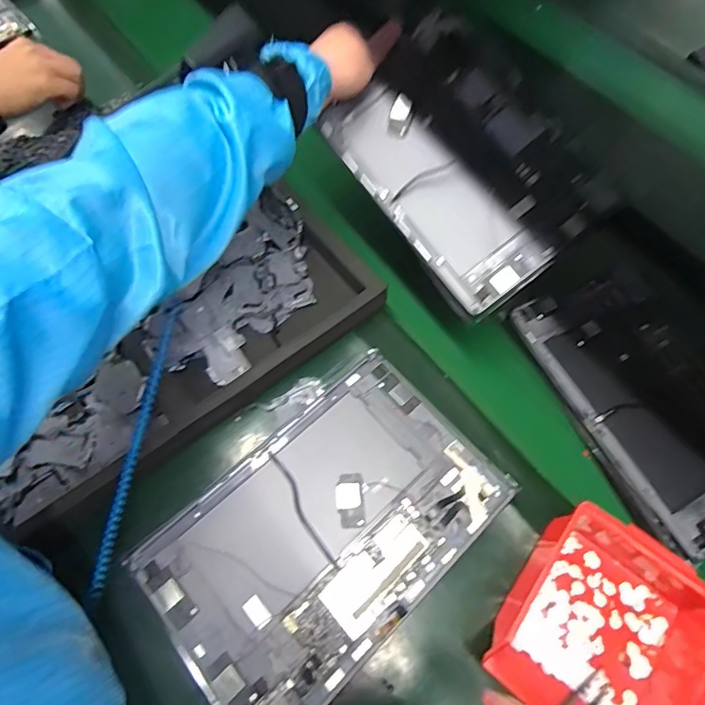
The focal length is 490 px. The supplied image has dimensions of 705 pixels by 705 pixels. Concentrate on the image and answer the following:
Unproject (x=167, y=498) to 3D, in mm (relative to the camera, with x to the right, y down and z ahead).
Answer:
(-158, 123, 427)

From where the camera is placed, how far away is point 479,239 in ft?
1.397

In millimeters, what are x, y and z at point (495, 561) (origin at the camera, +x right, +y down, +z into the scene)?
(117, 170, 411)

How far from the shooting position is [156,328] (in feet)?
1.448

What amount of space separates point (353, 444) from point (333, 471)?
27 mm

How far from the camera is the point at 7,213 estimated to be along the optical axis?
236 millimetres

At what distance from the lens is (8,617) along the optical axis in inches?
8.89

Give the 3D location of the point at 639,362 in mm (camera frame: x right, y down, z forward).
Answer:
(276, 9, 476)

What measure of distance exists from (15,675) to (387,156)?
42.6cm

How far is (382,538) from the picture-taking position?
1.266 feet

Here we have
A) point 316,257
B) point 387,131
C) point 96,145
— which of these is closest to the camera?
point 96,145

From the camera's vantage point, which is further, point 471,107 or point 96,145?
point 471,107

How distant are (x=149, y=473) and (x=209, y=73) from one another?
315mm

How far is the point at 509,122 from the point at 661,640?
1.412 ft

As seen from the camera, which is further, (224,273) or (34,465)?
(224,273)

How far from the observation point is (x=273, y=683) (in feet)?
1.133

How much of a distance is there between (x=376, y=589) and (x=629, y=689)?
0.199m

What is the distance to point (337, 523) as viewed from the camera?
39.1 cm

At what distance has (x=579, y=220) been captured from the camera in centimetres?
41.1

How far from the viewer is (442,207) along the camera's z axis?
433 millimetres

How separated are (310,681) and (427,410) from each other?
0.215m

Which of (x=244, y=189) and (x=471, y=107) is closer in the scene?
(x=244, y=189)

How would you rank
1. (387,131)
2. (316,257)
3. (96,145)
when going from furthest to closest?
(316,257) → (387,131) → (96,145)
